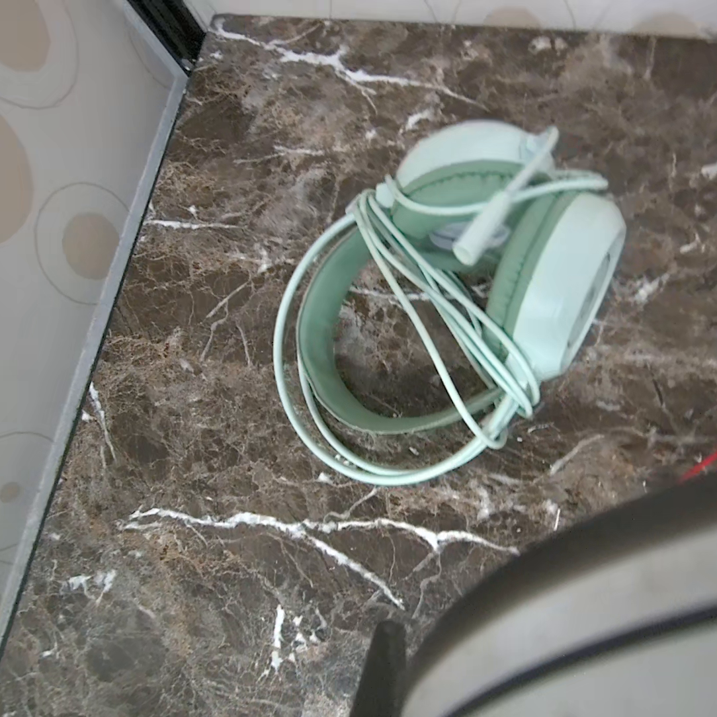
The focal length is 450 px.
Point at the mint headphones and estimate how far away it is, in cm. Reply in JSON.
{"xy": [479, 208], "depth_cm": 23.0}
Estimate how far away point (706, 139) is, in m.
0.305
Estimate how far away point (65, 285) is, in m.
0.404
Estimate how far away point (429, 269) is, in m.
0.253
